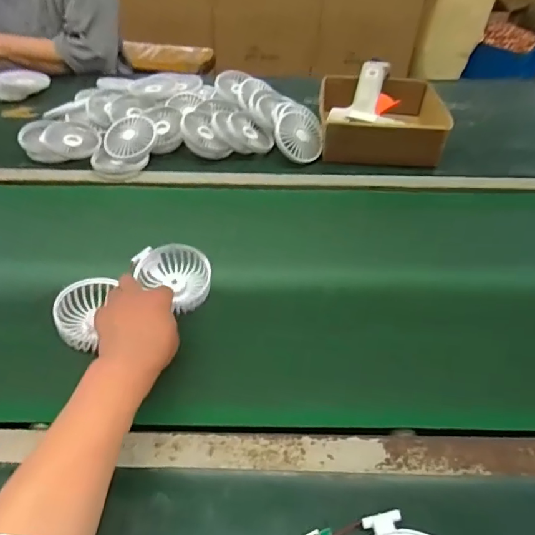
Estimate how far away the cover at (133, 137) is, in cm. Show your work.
Edge pixels: (103, 137), (156, 136)
Real span ≈ 8.8 cm
Span in pixels = √((156 − 103)² + (137 − 136)²) = 53 px
Focal length ≈ 470 px
Depth = focal length × real span ÷ span in pixels = 470 × 8.8 ÷ 53 = 78.0 cm
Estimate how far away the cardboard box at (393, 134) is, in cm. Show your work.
Edge pixels: (319, 117), (453, 124)
Real span ≈ 23.8 cm
Span in pixels = √((453 − 319)² + (124 − 117)²) = 134 px
Depth = focal length × real span ÷ span in pixels = 470 × 23.8 ÷ 134 = 83.5 cm
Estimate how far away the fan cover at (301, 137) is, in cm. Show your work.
Edge pixels: (297, 104), (297, 164)
Real span ≈ 10.0 cm
Span in pixels = 164 − 104 = 60 px
Depth = focal length × real span ÷ span in pixels = 470 × 10.0 ÷ 60 = 78.3 cm
